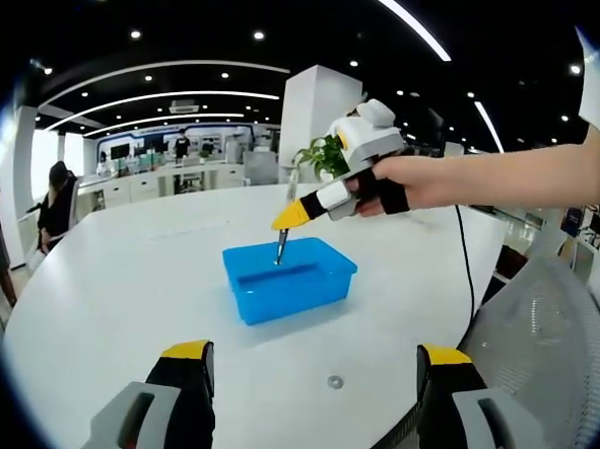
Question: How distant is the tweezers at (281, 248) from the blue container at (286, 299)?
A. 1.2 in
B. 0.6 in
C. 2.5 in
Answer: C.

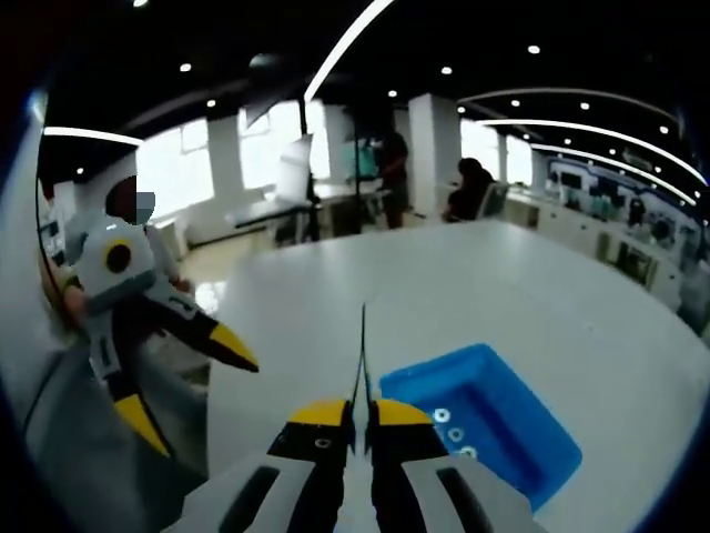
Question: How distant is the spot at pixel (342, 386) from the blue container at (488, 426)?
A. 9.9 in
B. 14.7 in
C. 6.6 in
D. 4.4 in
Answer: C.

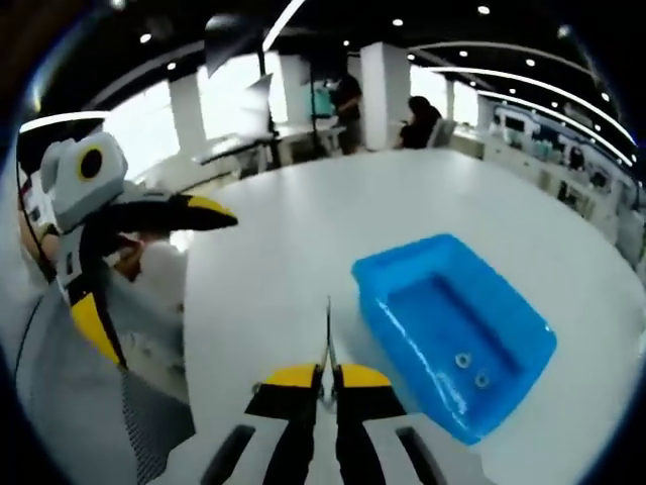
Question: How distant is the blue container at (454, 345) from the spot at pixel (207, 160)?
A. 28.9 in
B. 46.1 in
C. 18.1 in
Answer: A.

